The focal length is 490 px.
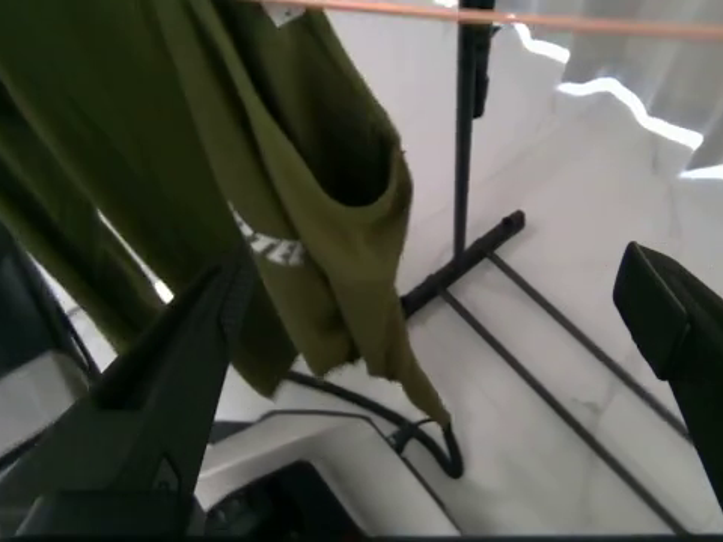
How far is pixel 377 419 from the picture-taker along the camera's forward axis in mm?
976

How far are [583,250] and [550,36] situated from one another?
2.265 feet

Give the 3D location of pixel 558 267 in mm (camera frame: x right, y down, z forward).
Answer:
(442, -9, 1060)

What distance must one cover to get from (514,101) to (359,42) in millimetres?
551

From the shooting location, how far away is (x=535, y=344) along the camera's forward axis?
991 mm

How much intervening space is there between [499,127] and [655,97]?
39.2 cm

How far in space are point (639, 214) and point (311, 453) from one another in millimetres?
909

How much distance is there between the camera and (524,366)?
0.97m

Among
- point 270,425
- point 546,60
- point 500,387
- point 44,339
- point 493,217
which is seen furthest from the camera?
point 546,60

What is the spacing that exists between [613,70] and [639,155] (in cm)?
24.3

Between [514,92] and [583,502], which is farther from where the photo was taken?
[514,92]

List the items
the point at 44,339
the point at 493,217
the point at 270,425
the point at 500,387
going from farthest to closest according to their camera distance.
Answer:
the point at 493,217, the point at 500,387, the point at 270,425, the point at 44,339

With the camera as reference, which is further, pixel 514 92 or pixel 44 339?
pixel 514 92

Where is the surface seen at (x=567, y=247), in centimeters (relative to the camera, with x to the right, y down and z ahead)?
(47.2, -5.4, 108.1)

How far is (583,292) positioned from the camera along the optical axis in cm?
102.2

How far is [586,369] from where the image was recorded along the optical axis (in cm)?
94.4

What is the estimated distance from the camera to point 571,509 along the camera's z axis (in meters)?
0.83

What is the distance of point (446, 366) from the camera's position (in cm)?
100.3

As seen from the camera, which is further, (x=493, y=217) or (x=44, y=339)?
(x=493, y=217)

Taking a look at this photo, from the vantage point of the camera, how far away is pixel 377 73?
1.46m

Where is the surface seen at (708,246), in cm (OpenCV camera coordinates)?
(77.6, -5.6, 101.9)

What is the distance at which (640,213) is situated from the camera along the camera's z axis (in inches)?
42.81

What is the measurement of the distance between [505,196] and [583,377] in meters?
0.47
